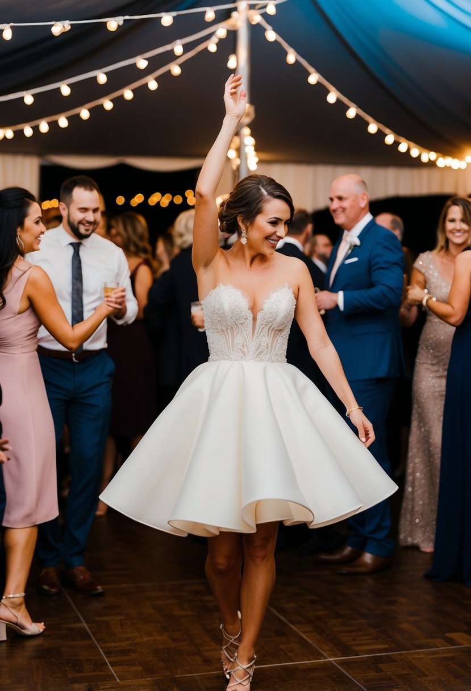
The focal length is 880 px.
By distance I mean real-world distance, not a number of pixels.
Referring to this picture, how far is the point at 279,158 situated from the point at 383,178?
1.09 meters

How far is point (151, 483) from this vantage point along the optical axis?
2.65 metres

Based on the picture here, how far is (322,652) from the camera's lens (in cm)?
307

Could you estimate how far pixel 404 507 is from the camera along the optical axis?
183 inches

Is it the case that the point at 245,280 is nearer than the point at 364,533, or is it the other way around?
the point at 245,280

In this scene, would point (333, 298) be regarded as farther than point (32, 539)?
Yes

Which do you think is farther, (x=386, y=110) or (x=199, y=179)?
(x=386, y=110)

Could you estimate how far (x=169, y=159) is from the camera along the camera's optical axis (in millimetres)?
8664

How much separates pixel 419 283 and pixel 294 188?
14.5ft

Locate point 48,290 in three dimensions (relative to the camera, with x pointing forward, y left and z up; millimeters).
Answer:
(3205, 682, 202)

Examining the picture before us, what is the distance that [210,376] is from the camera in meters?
2.71

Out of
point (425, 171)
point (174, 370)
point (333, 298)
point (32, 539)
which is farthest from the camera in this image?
point (425, 171)

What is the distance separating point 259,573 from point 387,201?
7.42 m

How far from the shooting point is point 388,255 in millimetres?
4141

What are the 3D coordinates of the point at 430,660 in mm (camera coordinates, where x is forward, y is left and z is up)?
(3006, -665, -1075)

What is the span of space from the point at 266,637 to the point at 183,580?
804 millimetres

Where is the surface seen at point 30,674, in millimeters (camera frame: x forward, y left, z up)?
(2844, 660, -1061)

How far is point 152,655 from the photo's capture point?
3.02m

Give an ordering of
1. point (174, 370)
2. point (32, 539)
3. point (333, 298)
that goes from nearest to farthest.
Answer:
point (32, 539)
point (333, 298)
point (174, 370)

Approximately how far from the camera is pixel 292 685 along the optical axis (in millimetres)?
2809

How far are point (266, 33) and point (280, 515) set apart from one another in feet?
11.1

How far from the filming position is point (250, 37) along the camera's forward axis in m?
5.29

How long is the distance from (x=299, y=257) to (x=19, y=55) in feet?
5.77
